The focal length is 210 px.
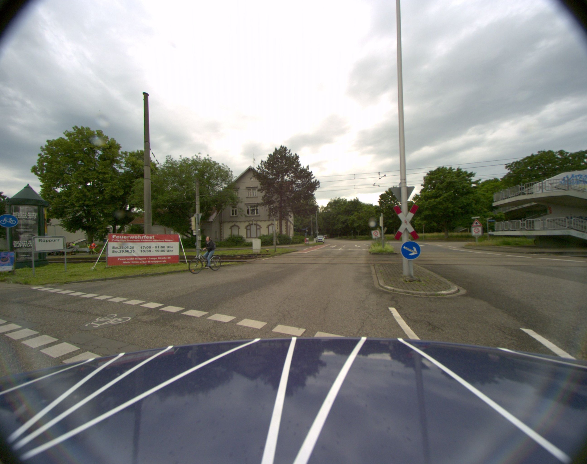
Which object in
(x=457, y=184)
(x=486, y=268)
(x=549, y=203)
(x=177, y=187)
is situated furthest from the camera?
(x=457, y=184)

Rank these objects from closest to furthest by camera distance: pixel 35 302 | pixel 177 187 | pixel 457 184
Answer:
pixel 35 302 < pixel 177 187 < pixel 457 184

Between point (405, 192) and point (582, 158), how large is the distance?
2600 centimetres

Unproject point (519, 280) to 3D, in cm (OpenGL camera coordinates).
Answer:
(756, -153, -692)

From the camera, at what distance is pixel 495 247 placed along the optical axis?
19.5m

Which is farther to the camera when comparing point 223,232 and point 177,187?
point 223,232

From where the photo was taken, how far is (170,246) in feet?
40.4

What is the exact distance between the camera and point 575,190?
14788 mm

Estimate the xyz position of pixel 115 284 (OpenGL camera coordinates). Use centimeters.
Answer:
(-714, -199, -822)

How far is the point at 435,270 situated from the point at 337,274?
454 centimetres

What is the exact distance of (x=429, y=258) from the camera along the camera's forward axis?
13.6 m

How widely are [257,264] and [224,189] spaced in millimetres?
23090

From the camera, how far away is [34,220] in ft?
42.7

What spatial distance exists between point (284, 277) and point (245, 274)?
221 cm

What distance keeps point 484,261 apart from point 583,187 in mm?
14200

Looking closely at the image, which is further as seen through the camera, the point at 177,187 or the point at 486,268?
the point at 177,187

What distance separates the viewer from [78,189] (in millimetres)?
33681

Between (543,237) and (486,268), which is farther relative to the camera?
(543,237)

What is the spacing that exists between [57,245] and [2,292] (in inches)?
112

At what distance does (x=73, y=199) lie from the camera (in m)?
33.6

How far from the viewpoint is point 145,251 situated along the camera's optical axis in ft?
38.8

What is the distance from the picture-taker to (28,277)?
9.33 m

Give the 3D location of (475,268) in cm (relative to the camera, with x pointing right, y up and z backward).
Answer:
(843, -161, -962)
